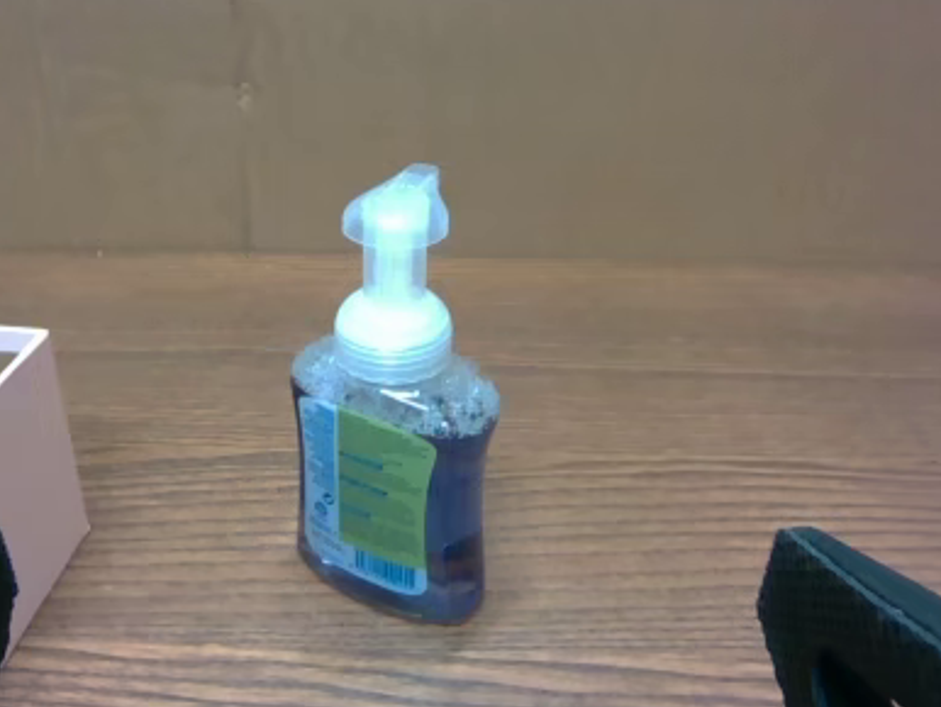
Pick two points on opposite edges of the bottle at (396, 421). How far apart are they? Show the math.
Actual size ≈ 17.0 cm
Endpoints: (396, 176), (396, 613)
Apparent size = 613 − 176 = 437 px
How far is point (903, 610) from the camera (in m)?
0.071
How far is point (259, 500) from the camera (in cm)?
37.5
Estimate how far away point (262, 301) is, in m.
0.564
